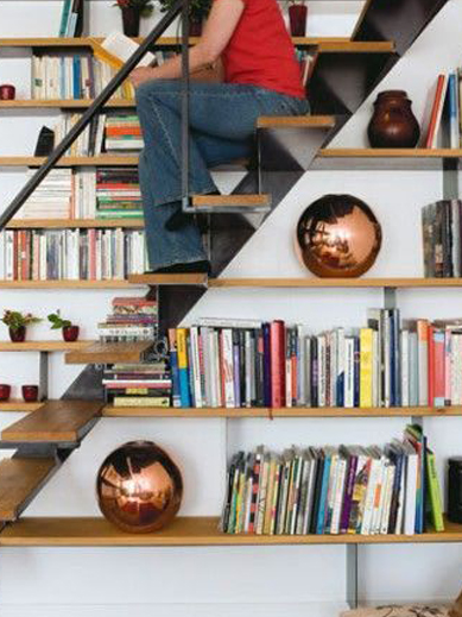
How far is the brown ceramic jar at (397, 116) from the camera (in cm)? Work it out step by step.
Endpoints: (393, 89), (393, 149)
True span ~ 23.4 cm
Apparent span = 149 - 89 = 60 px
Focal length ~ 840 px
Distance = focal length * true span / apparent span = 840 * 23.4 / 60 = 327.6 cm
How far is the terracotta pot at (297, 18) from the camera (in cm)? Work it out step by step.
Endpoints: (297, 2), (297, 37)
True span ~ 14.0 cm
Apparent span = 37 - 2 = 35 px
Distance = focal length * true span / apparent span = 840 * 14.0 / 35 = 336.0 cm
